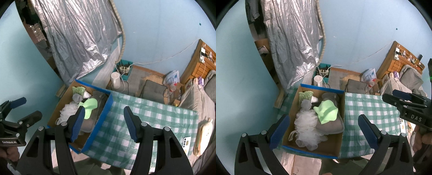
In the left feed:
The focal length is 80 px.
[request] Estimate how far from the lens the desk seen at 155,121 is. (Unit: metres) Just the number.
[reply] 0.348
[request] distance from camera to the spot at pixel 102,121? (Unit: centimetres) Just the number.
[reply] 37.9
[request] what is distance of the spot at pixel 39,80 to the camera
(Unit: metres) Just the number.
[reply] 0.362
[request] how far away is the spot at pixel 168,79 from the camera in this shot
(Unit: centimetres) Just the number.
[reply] 101.0
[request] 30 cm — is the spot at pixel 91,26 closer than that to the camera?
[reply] No
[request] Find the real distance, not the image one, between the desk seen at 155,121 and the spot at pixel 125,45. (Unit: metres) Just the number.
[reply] 1.068
